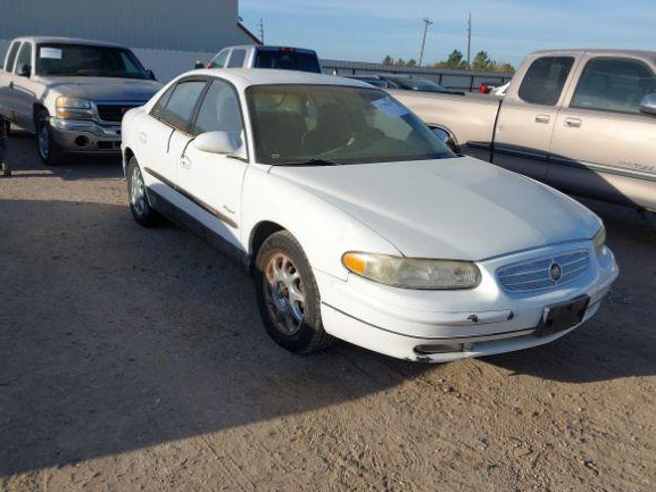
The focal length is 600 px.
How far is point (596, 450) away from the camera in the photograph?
9.26 ft

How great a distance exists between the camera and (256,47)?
39.0 ft

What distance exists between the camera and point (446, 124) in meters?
7.08

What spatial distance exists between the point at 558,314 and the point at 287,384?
1464 mm

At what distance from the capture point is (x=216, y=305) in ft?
13.7

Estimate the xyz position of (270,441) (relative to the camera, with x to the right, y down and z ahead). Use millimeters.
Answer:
(-271, 914, 2796)

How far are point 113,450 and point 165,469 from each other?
0.29 metres

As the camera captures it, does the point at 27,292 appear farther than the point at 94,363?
Yes

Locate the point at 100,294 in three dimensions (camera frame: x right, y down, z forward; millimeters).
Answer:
(-1631, 350, 4295)

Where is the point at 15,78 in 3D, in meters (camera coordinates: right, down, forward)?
(-4.86, -2.60, 9.27)

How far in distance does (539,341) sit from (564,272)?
384 mm

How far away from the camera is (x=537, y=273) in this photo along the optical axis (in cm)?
297

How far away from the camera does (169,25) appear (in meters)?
27.3

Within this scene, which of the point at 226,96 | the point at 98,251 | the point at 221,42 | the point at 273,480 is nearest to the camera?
the point at 273,480

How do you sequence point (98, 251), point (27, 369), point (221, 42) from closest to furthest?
point (27, 369)
point (98, 251)
point (221, 42)

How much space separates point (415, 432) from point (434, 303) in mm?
648

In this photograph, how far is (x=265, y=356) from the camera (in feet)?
11.5

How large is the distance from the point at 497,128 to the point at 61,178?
5.53 m

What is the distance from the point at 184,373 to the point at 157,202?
87.3 inches

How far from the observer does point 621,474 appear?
8.76 ft

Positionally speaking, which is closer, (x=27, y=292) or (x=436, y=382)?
(x=436, y=382)

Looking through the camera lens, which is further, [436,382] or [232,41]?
[232,41]

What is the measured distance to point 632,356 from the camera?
3697mm
